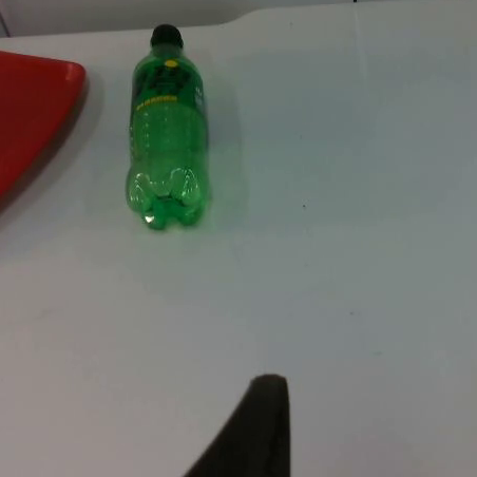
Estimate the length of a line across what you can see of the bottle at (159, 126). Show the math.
Real size ~ 6.1 cm
Edges: (130, 126), (206, 126)
Size in pixels = 206 - 130 = 76 px
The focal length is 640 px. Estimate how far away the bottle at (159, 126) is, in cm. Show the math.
Distance = focal length * real size / size in pixels = 640 * 6.1 / 76 = 51.4 cm
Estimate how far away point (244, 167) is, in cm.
56.1
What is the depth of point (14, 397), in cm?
42.7
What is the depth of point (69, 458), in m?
0.40
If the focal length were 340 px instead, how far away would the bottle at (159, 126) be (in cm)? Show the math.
Distance = focal length * real size / size in pixels = 340 * 6.1 / 76 = 27.3 cm
